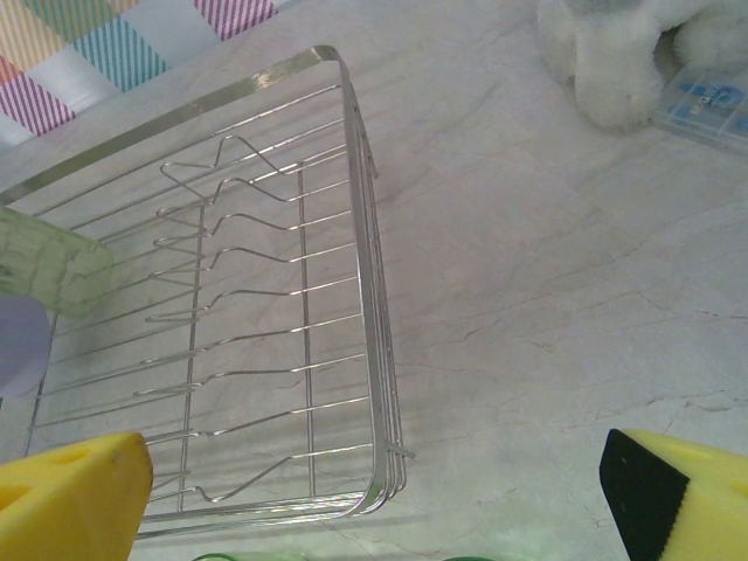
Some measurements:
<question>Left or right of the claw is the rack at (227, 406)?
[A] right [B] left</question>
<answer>[B]</answer>
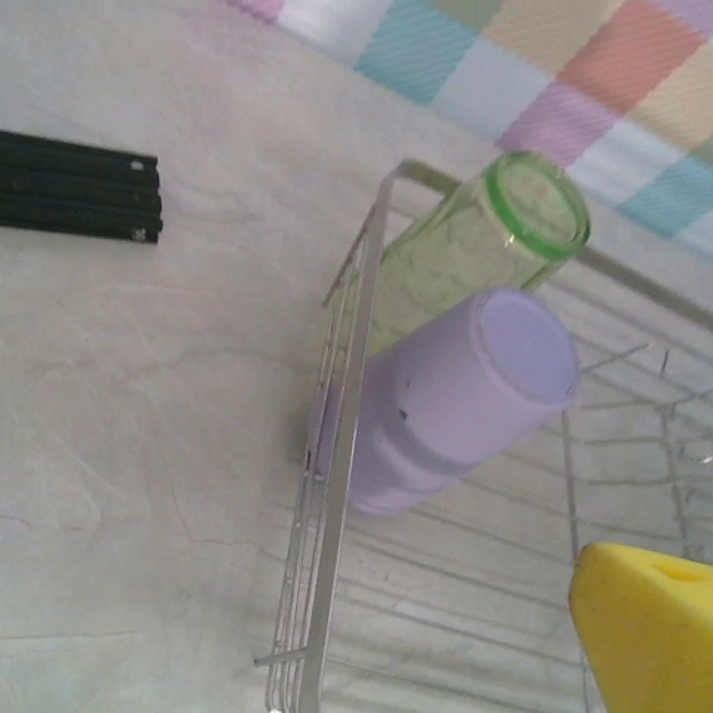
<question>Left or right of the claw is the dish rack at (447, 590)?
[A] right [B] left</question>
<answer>[A]</answer>
